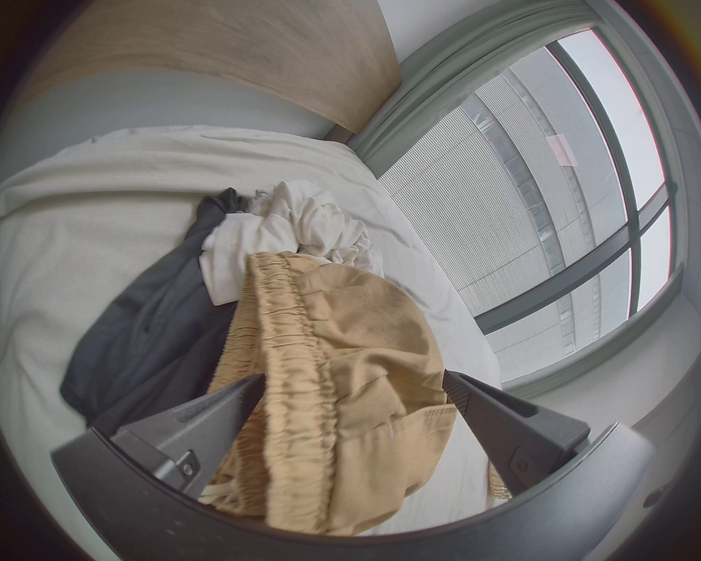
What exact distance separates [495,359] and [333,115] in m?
1.920

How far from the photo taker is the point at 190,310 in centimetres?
12.3

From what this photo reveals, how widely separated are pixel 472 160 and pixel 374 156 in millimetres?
583

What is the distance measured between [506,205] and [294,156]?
121.9 cm

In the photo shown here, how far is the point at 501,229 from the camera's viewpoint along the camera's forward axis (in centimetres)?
98.8

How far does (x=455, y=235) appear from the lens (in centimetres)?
111.2

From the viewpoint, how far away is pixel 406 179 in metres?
1.047

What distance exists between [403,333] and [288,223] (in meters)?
0.173

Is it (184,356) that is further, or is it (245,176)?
(245,176)

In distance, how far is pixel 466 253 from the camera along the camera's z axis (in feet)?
3.752

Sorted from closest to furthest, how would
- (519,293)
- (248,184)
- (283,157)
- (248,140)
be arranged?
(248,184) → (248,140) → (283,157) → (519,293)

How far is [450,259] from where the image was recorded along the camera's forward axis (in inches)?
47.27

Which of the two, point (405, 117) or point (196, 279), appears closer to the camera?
point (196, 279)

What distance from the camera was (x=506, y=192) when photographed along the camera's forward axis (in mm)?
876

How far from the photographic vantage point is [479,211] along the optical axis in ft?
3.250

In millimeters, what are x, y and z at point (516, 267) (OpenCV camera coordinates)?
(1172, -94, 1064)

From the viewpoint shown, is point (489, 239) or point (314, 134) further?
point (489, 239)

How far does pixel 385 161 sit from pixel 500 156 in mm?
689

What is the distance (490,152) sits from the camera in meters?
0.805

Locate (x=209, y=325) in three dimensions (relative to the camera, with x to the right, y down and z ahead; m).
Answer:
(-0.114, 0.036, 0.129)

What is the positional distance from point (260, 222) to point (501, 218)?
1.339 meters

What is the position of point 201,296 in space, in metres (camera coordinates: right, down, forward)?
(-0.127, 0.013, 0.135)

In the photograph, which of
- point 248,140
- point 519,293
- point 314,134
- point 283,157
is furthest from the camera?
point 519,293
